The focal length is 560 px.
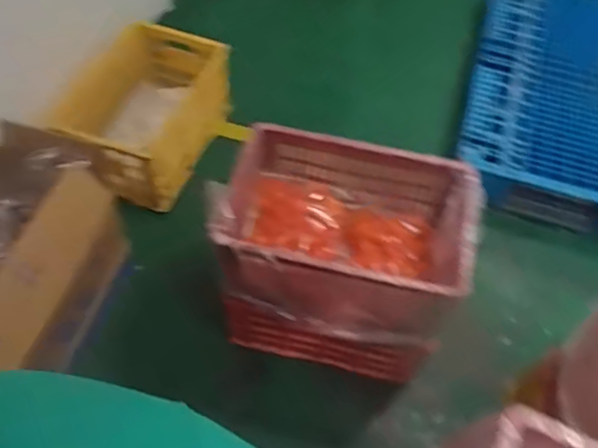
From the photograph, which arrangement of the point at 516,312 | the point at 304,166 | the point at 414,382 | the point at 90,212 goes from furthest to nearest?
the point at 516,312
the point at 414,382
the point at 304,166
the point at 90,212

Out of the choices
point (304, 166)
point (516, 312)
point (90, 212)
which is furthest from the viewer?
point (516, 312)

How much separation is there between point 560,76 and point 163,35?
123.3 cm

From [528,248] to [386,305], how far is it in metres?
0.80

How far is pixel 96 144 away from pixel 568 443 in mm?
1179

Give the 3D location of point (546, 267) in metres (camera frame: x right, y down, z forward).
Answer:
(0.739, 0.130, 1.684)

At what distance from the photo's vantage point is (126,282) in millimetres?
1483

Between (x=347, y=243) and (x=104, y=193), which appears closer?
(x=104, y=193)

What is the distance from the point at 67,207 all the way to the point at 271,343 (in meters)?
0.59

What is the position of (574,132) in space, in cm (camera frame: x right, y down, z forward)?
(81.8, -27.0, 167.3)

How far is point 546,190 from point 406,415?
0.75 metres

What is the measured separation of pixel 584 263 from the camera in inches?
65.37

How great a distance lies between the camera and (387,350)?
1251 mm

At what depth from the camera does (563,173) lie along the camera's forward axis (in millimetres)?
1596

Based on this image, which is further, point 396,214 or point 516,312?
point 516,312

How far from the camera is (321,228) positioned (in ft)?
3.85

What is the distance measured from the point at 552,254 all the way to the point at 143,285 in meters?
1.18

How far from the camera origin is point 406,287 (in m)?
1.02

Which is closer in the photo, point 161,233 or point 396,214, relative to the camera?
point 396,214

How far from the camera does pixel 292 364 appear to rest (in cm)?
143.6

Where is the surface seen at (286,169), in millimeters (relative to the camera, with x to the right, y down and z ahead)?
(-26, -117, 1214)

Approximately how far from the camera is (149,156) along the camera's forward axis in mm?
1377

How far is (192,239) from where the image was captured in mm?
1480
